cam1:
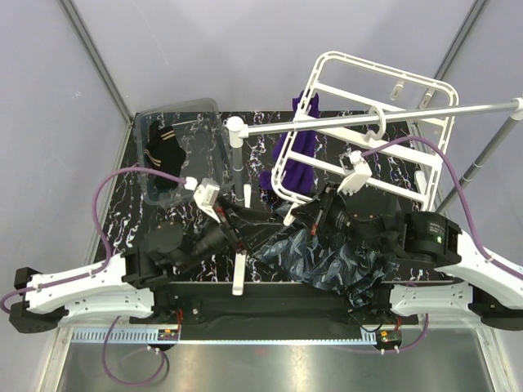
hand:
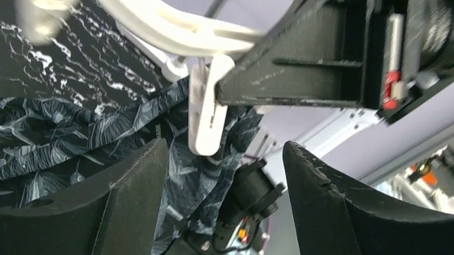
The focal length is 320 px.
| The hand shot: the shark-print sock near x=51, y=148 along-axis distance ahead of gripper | 154 mm. |
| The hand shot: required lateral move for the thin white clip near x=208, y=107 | Left. |
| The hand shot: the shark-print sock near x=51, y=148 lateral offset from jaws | 244 mm left. |
